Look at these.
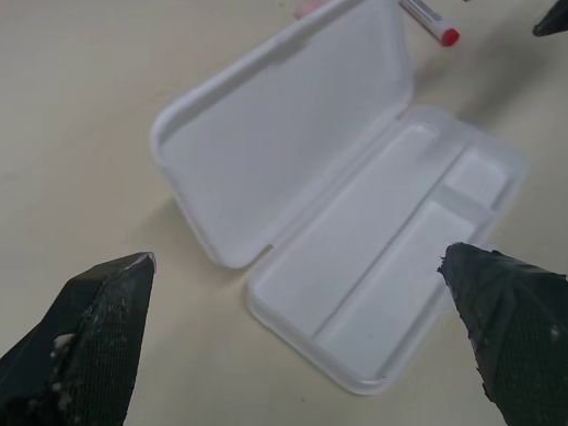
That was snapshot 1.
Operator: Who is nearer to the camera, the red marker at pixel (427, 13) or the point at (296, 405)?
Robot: the point at (296, 405)
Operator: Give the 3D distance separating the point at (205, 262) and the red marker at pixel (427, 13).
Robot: roughly 31.0 centimeters
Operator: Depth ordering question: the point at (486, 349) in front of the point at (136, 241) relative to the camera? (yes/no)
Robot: yes
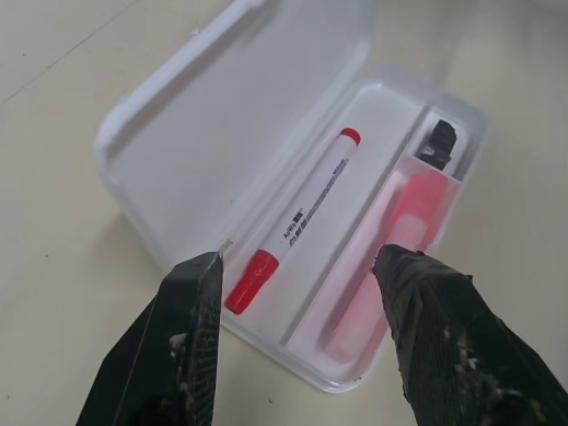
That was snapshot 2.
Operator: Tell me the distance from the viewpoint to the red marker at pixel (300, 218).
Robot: roughly 22.9 centimeters
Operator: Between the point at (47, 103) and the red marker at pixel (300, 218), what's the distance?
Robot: roughly 16.6 centimeters
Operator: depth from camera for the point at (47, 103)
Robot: roughly 25.3 centimeters
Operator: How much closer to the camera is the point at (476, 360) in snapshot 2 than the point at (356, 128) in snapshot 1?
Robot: 22.3 centimeters
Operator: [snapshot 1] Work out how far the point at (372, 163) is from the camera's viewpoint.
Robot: roughly 29.4 centimeters
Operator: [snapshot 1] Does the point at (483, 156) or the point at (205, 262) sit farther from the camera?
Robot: the point at (483, 156)
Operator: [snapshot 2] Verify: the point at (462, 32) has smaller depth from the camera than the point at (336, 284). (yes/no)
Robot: no
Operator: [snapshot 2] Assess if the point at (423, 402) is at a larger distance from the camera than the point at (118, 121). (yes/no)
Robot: no
